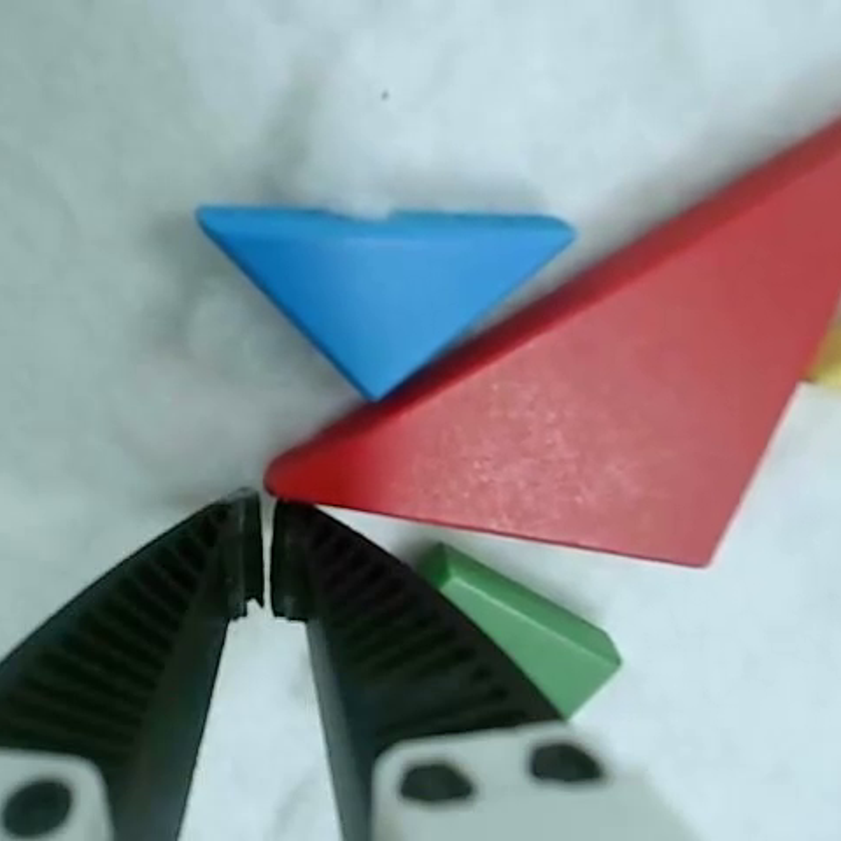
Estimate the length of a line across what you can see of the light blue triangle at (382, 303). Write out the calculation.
Real span ≈ 2.4 cm
Opposite edges: (380, 397), (385, 216)
Span in the image = √((385 − 380)² + (397 − 216)²) = 181 px
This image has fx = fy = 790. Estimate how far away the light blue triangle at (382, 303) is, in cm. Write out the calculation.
Depth = focal length × real span ÷ span in the image = 790 × 2.4 ÷ 181 = 10.5 cm
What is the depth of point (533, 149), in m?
0.10
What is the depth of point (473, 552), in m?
0.13
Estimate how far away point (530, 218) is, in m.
0.10
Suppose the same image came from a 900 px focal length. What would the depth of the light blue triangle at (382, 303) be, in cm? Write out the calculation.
Depth = focal length × real span ÷ span in the image = 900 × 2.4 ÷ 181 = 11.9 cm
